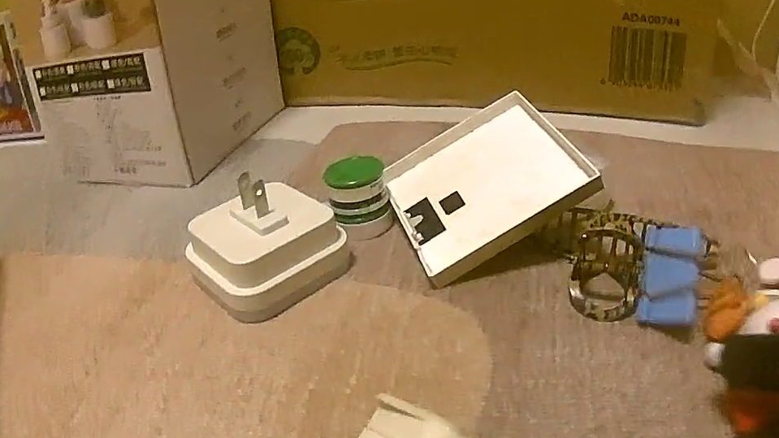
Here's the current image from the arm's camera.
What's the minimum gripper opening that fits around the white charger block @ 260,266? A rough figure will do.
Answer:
7 cm
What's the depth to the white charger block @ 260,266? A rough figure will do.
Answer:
24 cm
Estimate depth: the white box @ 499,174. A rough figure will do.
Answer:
29 cm
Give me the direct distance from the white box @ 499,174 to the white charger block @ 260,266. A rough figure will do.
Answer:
12 cm
